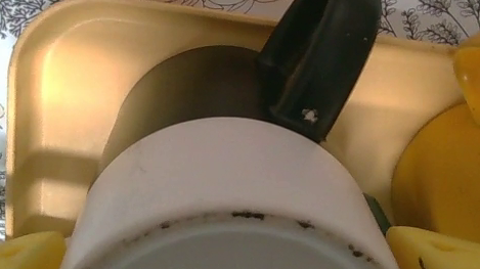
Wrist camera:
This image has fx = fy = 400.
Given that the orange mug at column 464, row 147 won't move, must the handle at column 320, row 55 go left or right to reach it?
Right
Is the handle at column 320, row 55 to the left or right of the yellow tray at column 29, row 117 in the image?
Right
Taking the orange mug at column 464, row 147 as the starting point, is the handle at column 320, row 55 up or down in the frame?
Up
